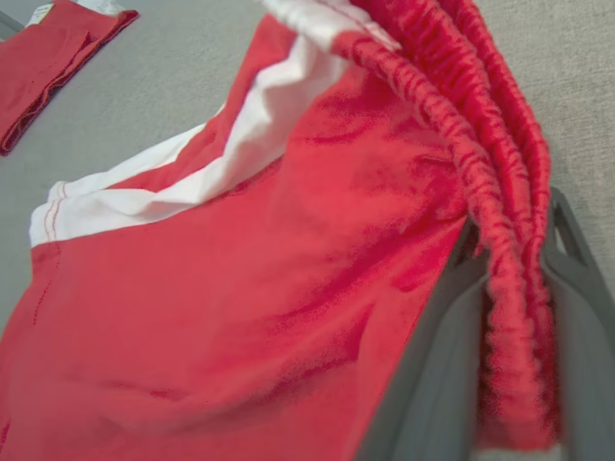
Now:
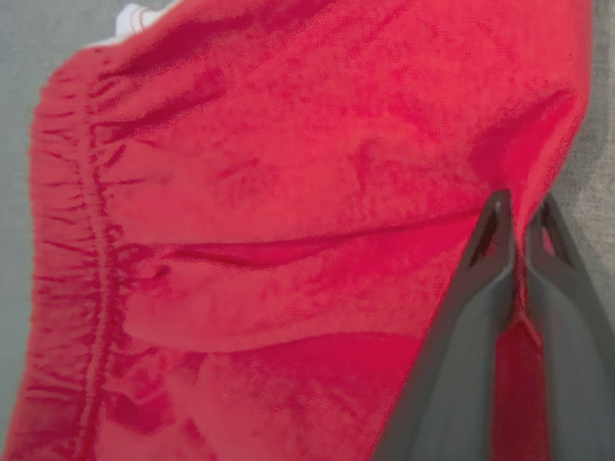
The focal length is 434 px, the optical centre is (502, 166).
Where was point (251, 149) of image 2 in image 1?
[254, 196]
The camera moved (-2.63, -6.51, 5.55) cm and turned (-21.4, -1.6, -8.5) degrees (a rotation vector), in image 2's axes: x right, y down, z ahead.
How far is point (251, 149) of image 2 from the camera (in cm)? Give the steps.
In image 1: (254, 196)
Lens distortion: small
Corrected for the turn = (254, 196) rotated by (21.4, 1.6, 8.5) degrees = (266, -8)
Disparity in y = -8 - 149 = -157 px
Pixels from centre = -8 - 166 = -174 px
Depth = (focal length × move down - pixels from centre × move ahead) / disparity = (434 × (-6.51) - (-174) × 5.55) / (-157) = (-2825.34 - (-965.7)) / (-157) = -1859.64 / (-157) = 11.8 cm
